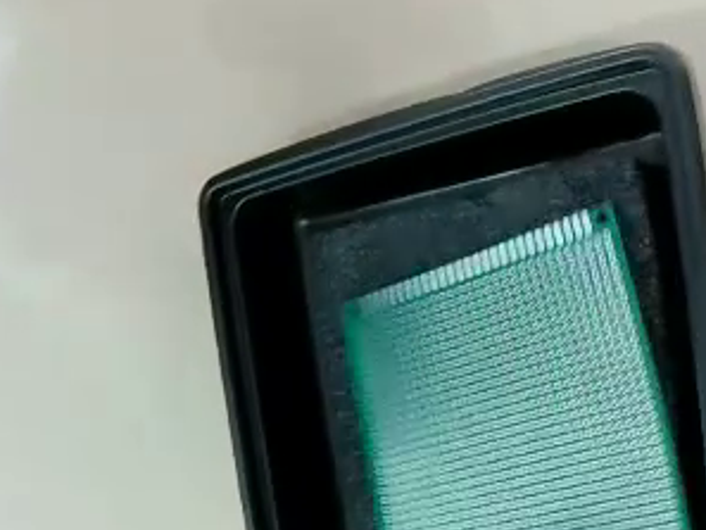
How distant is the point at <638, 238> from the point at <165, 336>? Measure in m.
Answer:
0.176 metres
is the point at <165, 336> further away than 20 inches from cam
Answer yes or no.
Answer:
No.
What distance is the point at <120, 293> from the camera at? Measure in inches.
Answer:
Its depth is about 12.5 inches.
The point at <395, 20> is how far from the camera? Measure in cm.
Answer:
I'd estimate 25.4 centimetres.
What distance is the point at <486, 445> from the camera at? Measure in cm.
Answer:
The point at <486, 445> sits about 21.5 centimetres away.
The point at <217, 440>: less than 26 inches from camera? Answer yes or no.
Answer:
Yes.
